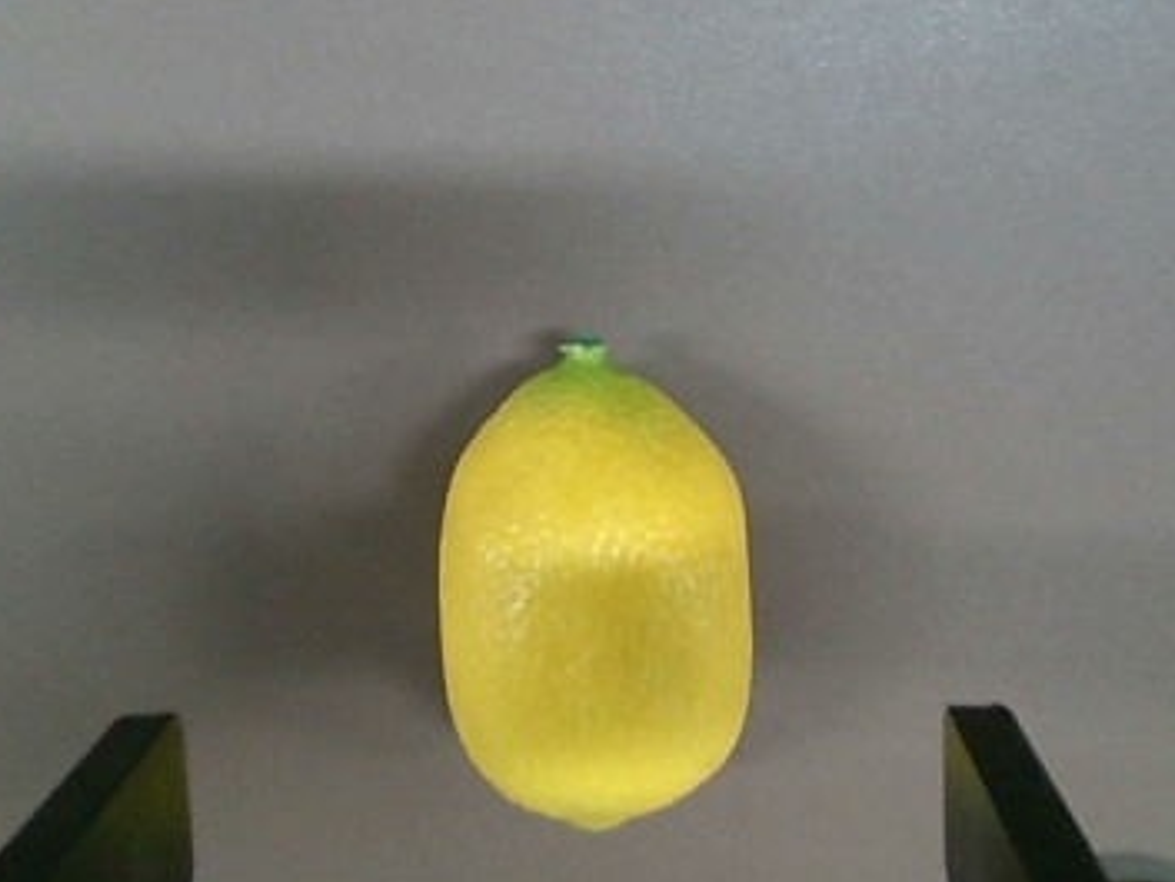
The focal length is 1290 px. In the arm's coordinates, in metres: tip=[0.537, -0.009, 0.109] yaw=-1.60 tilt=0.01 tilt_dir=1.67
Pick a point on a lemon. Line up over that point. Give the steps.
Lemon: at (597, 534)
Spot straight below the gripper: (590, 568)
Error right in the image ~ 0.001 m
Error up in the image ~ 0.005 m
Image right, in the arm's axes = (cos(yaw), sin(yaw)) = (cos(-1.60), sin(-1.60)) = (-0.029, -1.000)
Image up, in the arm's axes = (-sin(yaw), cos(yaw)) = (1.000, -0.029)
Move = error right * image right + error up * image up = 0.001 * (-0.029, -1.000) + 0.005 * (1.000, -0.029) = (0.005, -0.001) m
Target = tip + move = (0.537, -0.009) + (0.005, -0.001) = (0.542, -0.010) m
Distance to move = sqrt(0.005**2 + (-0.001)**2) = 0.005 m
Lined up already (within 0.02 m)? 0.005 < 0.02, so yes
